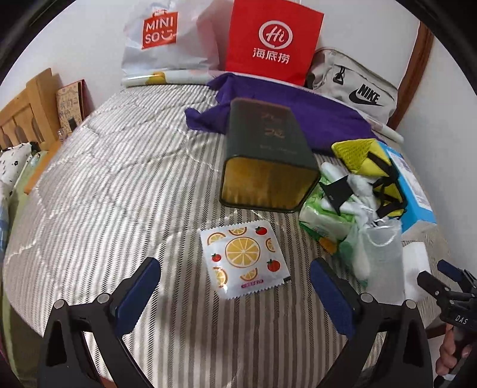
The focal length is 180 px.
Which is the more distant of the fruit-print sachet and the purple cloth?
My answer is the purple cloth.

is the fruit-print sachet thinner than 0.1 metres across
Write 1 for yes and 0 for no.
1

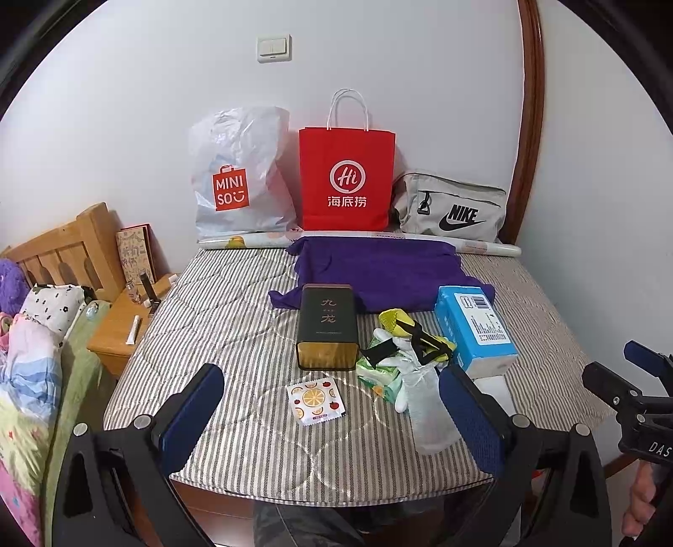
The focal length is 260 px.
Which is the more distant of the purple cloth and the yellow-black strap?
My answer is the purple cloth.

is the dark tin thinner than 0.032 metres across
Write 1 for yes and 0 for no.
0

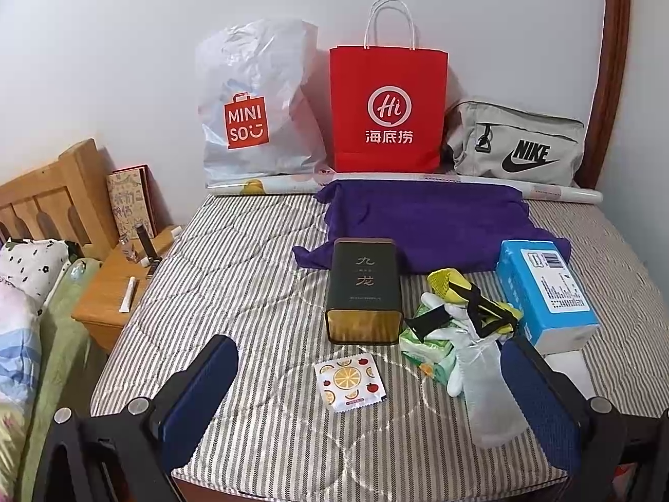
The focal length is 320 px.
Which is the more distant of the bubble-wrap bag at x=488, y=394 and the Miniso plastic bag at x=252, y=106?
My answer is the Miniso plastic bag.

